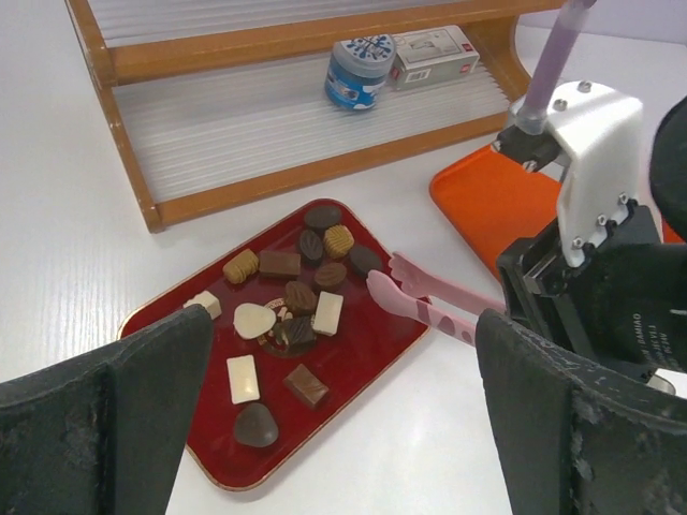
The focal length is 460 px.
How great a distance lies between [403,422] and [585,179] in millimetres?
281

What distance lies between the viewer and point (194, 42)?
1.092ft

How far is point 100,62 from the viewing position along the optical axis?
295 millimetres

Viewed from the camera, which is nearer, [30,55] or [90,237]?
[90,237]

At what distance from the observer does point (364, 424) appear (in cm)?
39.3

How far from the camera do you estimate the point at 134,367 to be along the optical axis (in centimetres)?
10.1

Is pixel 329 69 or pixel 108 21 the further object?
pixel 329 69

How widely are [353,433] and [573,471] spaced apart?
0.33m

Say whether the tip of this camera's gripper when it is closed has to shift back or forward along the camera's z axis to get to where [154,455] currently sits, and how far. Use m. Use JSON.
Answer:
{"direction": "back", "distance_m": 0.040}

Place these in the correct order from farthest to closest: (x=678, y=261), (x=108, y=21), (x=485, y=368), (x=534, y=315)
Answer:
(x=108, y=21) → (x=534, y=315) → (x=678, y=261) → (x=485, y=368)

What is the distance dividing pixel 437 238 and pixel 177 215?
0.849 ft

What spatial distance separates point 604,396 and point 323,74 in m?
0.53

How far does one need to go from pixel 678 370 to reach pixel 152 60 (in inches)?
13.70

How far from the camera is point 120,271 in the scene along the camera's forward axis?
40.3 cm

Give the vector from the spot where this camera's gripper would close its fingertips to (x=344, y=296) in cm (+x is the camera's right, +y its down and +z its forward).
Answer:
(0.2, 1.8, 28.6)

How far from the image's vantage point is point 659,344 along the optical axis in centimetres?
18.2

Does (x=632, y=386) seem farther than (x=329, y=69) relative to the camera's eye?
No

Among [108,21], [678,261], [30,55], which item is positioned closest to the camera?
[678,261]

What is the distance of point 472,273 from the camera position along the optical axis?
482 mm

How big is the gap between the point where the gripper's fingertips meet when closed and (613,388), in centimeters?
8.5

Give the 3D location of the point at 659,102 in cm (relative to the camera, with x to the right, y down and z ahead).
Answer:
(48.2, -23.6, 68.3)

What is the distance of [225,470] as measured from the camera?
351mm

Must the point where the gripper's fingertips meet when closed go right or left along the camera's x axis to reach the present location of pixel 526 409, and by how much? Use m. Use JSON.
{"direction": "right", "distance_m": 0.042}

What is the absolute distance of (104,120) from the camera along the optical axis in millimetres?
462

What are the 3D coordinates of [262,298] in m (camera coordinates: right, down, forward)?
(-0.071, 0.037, 0.415)

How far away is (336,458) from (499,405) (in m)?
0.29

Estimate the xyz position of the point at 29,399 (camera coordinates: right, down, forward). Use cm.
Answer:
(-5.0, 2.3, 7.5)
